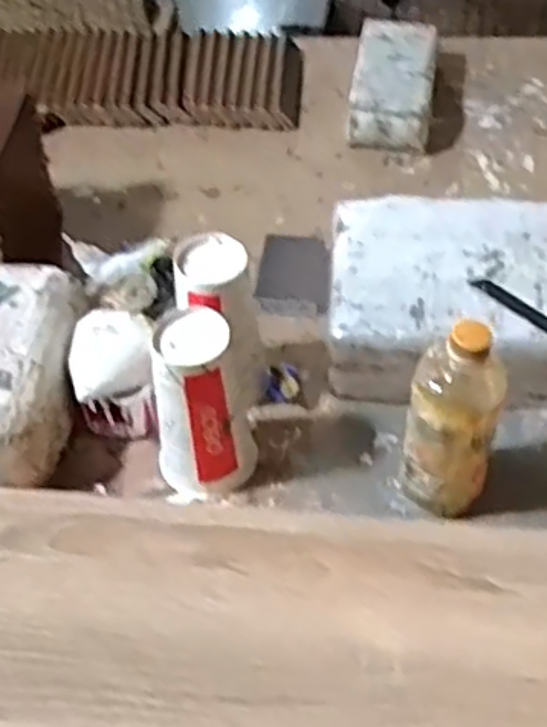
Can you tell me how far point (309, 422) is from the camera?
841 millimetres

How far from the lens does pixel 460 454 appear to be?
0.68 metres

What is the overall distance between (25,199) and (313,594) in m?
0.68

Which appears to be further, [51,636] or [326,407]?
[326,407]

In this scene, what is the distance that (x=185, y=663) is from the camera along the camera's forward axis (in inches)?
16.82

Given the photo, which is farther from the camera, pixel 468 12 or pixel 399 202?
pixel 468 12

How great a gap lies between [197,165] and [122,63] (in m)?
0.21

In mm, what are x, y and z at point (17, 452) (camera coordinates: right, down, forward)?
(-224, 77, 775)

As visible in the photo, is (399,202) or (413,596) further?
(399,202)

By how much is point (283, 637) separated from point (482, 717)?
0.10 meters

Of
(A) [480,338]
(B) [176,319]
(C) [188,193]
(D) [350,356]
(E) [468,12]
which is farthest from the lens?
(E) [468,12]

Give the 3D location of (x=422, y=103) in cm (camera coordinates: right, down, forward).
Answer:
(19.0, -33.2, 107.8)

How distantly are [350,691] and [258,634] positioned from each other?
51 mm

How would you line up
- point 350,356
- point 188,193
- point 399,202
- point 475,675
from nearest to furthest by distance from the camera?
point 475,675
point 350,356
point 399,202
point 188,193

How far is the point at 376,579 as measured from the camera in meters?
0.45

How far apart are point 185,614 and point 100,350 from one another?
1.328 feet

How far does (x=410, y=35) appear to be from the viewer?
117.7 cm

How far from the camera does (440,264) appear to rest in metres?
0.83

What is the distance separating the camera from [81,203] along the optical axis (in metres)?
1.09

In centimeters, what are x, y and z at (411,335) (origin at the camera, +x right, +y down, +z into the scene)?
(12.6, -2.6, 78.5)

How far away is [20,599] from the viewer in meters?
0.46

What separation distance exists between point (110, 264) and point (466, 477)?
0.40m

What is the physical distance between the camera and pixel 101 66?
3.868ft
